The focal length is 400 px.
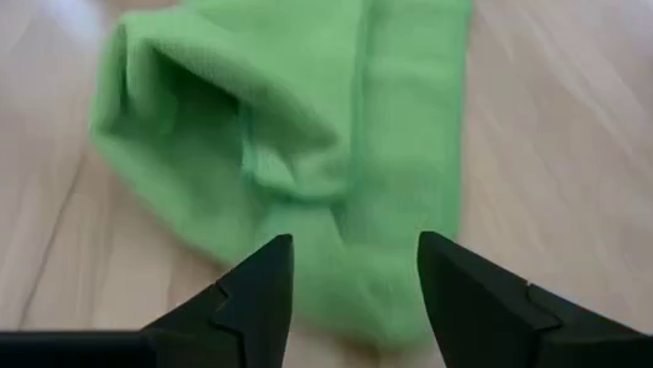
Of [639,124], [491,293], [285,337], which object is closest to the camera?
[491,293]

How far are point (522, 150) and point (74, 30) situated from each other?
0.860ft

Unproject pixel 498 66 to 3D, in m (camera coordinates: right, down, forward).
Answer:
(0.088, -0.060, 0.206)

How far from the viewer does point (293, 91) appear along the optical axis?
0.480 ft

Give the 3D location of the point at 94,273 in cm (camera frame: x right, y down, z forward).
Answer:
(-8.5, 3.3, 14.5)

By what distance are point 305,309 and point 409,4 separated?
0.19 metres

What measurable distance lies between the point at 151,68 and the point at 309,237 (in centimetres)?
8.4

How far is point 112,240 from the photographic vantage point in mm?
153

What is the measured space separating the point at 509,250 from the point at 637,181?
0.212ft

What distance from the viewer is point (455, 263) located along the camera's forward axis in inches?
3.33

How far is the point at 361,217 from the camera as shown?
15.1 centimetres

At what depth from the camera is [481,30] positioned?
0.22 meters

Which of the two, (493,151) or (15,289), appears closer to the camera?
(15,289)

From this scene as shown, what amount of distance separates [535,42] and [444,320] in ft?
0.61

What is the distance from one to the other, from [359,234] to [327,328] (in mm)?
35

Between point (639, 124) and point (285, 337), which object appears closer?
point (285, 337)

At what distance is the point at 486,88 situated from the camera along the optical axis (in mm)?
196

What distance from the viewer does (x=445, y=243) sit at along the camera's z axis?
3.84 inches

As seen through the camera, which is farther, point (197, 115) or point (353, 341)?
point (197, 115)

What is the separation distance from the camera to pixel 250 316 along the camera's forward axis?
6.3cm

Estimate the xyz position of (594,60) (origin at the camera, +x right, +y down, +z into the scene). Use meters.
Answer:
(0.136, -0.063, 0.206)

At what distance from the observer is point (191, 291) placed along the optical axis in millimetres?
139

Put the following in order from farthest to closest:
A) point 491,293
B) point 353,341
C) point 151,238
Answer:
point 151,238 > point 353,341 > point 491,293
